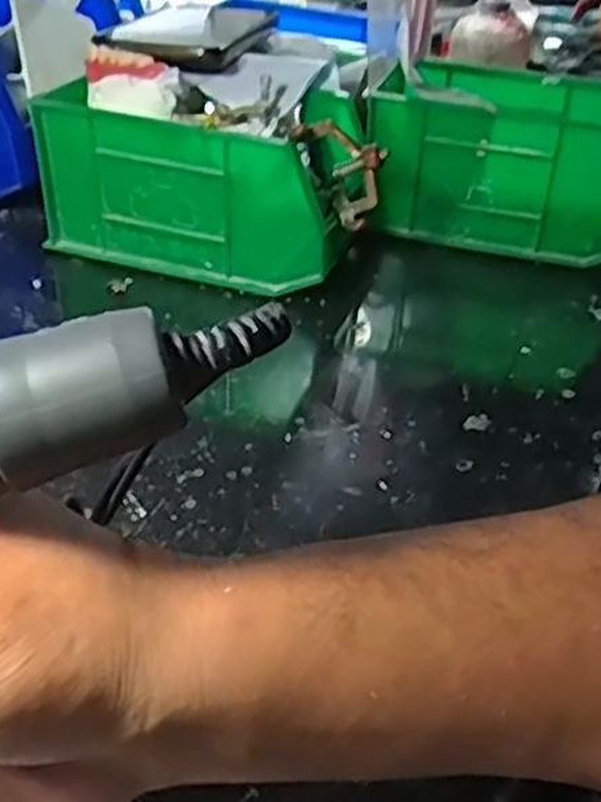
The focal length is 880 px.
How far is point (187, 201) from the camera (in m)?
0.465
